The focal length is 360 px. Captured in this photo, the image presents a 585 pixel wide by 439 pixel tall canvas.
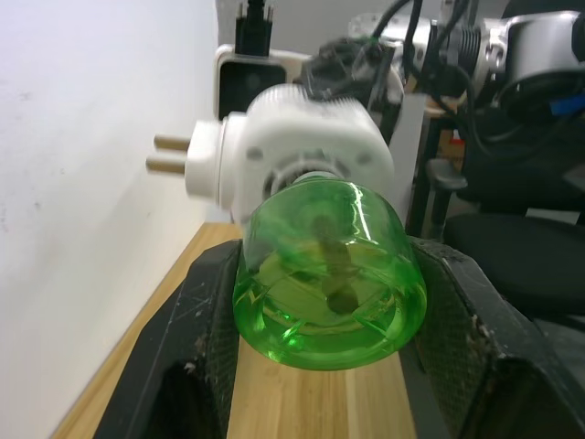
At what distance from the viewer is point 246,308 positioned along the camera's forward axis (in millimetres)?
76

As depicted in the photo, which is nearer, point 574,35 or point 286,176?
point 286,176

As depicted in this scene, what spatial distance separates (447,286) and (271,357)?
1.59 inches

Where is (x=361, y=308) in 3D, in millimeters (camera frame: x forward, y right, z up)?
(79, 16, -21)

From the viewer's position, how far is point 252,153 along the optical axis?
12.1cm

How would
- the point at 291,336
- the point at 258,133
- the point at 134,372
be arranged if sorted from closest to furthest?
the point at 134,372 < the point at 291,336 < the point at 258,133

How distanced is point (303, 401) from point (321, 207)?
0.279 metres

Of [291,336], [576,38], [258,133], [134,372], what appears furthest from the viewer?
[576,38]

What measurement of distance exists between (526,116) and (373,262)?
0.274 metres

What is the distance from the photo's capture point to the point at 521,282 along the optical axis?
0.822m

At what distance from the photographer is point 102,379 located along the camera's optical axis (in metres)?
0.334

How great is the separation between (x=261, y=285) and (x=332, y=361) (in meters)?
0.025

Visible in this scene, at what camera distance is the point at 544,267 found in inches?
33.51

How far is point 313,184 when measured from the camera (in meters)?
0.089

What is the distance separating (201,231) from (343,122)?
438 millimetres

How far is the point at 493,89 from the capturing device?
0.279 metres

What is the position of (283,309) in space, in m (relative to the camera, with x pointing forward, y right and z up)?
(0.080, -0.001, -0.021)

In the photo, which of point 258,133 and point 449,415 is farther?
point 258,133

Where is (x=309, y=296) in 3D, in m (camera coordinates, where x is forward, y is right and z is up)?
(0.078, 0.004, -0.018)

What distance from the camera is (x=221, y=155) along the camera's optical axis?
13.4cm

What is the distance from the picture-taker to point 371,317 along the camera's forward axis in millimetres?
80

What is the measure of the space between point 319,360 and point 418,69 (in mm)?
262

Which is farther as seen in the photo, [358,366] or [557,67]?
[557,67]
